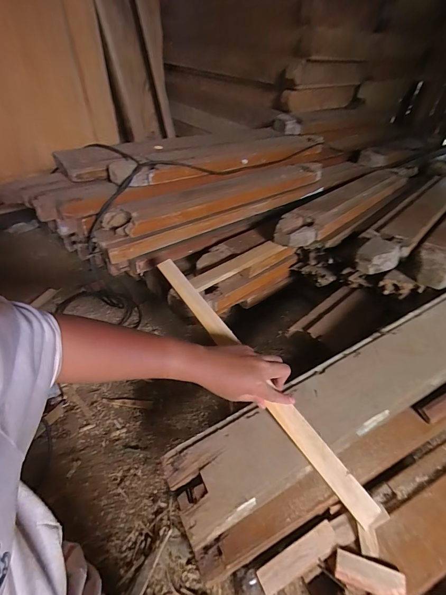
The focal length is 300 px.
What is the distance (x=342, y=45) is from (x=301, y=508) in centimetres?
153.9

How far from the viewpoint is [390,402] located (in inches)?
20.67

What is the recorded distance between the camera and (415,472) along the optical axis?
1.839 feet

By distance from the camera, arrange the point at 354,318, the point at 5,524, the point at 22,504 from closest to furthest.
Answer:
the point at 5,524 < the point at 22,504 < the point at 354,318

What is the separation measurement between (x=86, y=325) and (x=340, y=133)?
1.41 m

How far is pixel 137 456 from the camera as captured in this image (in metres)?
0.64

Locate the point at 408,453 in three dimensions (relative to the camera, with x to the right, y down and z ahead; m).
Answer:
(0.347, 0.292, 0.565)

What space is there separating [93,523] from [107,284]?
0.67 m

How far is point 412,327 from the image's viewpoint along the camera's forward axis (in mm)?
612

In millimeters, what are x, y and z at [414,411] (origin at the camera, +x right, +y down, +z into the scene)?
(367, 219, 579)

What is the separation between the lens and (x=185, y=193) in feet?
2.87

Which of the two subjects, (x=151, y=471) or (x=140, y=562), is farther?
(x=151, y=471)

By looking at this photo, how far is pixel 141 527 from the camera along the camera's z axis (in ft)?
1.79

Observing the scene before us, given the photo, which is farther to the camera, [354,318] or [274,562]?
[354,318]

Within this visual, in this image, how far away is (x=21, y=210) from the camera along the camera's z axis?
1.27 m

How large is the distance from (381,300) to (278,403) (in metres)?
0.41

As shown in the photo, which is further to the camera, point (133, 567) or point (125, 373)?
point (133, 567)

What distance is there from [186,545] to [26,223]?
1.36 metres

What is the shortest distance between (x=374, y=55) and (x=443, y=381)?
1402 millimetres

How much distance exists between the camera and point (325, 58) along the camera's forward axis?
3.897 ft

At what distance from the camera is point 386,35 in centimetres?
120.7

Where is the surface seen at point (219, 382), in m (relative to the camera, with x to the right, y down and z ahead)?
(-0.006, 0.131, 0.464)

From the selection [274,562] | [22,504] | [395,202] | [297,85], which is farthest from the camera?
[297,85]
